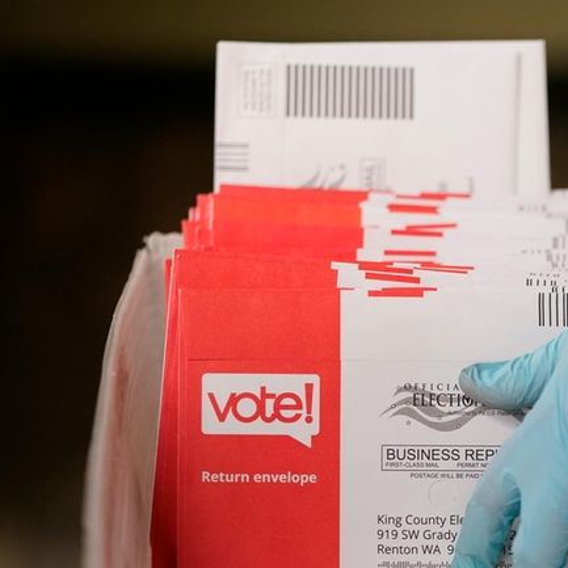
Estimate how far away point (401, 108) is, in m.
1.397
